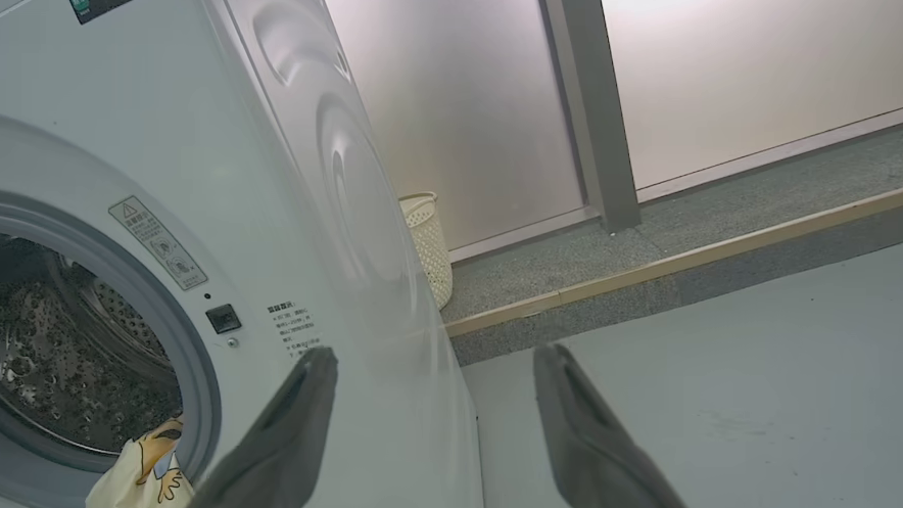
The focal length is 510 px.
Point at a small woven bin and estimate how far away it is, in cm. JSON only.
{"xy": [422, 201], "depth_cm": 108.1}
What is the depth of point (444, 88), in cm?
130.9
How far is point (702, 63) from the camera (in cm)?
124.3
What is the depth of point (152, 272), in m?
0.407
